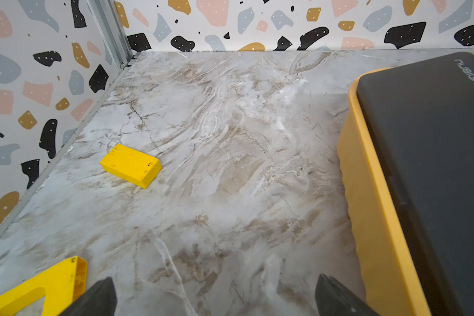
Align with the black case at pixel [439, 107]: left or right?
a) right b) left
a)
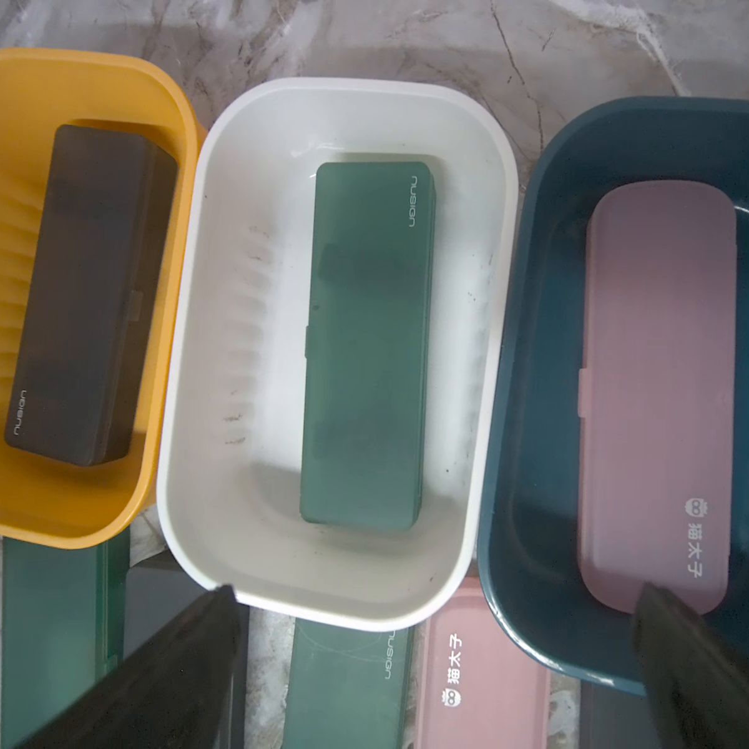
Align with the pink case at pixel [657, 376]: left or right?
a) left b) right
b)
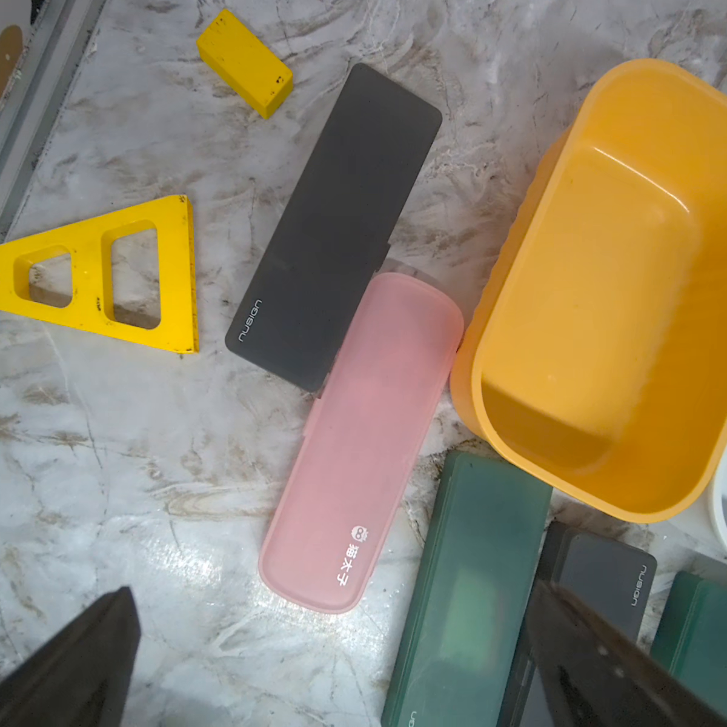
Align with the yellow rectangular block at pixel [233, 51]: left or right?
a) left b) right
a)
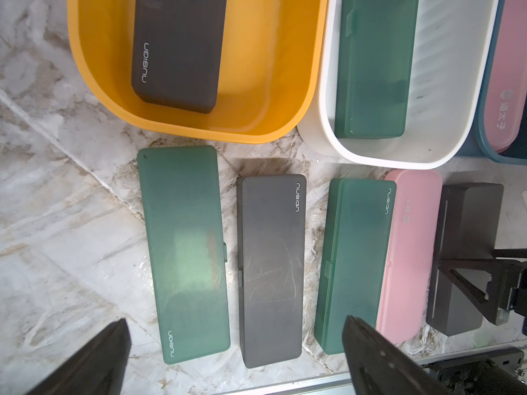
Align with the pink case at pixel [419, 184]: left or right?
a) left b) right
b)
